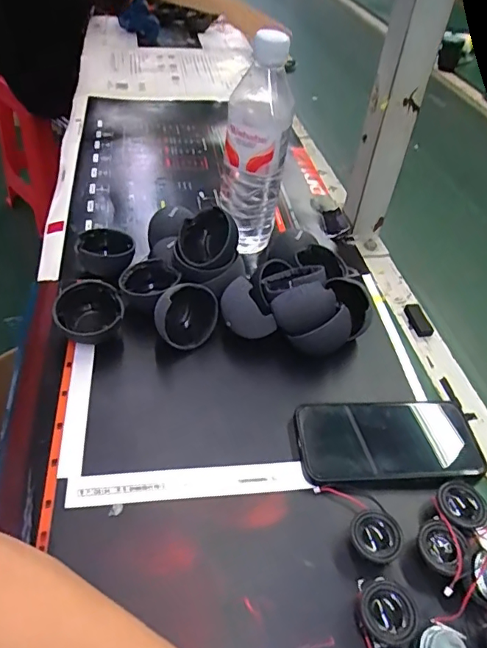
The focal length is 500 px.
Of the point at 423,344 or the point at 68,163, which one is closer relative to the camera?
the point at 423,344

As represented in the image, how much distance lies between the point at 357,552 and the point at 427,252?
408 millimetres

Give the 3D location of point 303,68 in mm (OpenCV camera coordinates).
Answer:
(135, -577, 1129)

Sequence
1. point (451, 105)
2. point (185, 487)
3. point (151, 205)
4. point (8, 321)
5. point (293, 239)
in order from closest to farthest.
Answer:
point (185, 487) → point (293, 239) → point (151, 205) → point (451, 105) → point (8, 321)

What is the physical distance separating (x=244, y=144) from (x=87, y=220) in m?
0.220

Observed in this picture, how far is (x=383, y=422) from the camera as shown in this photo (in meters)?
0.421

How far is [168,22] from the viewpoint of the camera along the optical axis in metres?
1.257

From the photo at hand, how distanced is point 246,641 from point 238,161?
418 mm

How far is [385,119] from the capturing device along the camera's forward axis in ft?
1.740

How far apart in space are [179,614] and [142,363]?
221 mm

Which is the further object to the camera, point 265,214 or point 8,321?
point 8,321

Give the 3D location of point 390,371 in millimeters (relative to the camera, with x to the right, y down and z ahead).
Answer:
(145, 47, 491)

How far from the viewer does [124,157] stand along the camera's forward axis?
0.755m

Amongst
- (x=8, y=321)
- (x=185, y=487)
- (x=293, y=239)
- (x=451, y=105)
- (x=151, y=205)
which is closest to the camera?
(x=185, y=487)

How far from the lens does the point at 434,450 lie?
0.415 meters

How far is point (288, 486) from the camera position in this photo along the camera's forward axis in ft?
1.271

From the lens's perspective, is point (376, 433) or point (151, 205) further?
point (151, 205)

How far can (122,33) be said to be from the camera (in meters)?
1.167

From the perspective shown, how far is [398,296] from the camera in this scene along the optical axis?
1.836 feet

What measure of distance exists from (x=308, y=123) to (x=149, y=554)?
36.44 inches

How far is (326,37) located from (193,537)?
1046mm

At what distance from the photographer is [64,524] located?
35.3cm

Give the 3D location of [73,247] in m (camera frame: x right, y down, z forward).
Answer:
(-0.179, -0.081, 0.529)
